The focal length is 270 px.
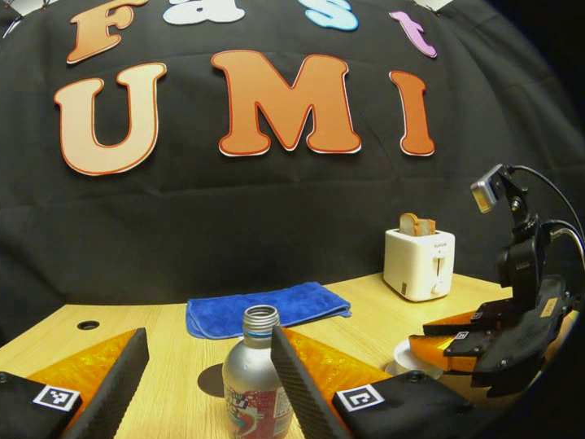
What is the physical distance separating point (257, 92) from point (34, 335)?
2.618 feet

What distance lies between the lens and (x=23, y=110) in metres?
0.342

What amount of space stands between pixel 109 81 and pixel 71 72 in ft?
0.461

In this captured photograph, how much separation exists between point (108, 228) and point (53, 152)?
26.5 cm

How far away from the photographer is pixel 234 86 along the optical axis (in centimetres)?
51.3

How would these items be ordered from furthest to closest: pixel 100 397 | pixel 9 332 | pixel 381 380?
1. pixel 9 332
2. pixel 381 380
3. pixel 100 397

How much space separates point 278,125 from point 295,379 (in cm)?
55.9

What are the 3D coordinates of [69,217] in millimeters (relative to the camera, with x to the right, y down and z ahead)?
(-495, -4, 429)

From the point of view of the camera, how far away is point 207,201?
0.536 metres

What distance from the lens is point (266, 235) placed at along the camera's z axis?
0.587 metres

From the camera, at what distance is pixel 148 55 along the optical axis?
45.0 cm

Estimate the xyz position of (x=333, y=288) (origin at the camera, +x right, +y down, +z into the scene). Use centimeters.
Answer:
(11.1, 19.1, 62.8)

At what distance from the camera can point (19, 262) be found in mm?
372

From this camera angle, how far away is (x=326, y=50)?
59.8 cm

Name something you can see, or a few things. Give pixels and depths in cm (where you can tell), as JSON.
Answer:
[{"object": "upright water bottle", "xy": [255, 391]}, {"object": "dark coaster", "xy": [211, 381], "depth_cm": 28.0}]

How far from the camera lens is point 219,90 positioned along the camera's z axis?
51.6cm

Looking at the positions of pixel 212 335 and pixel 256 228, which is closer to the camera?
pixel 212 335

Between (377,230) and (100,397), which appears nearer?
(100,397)
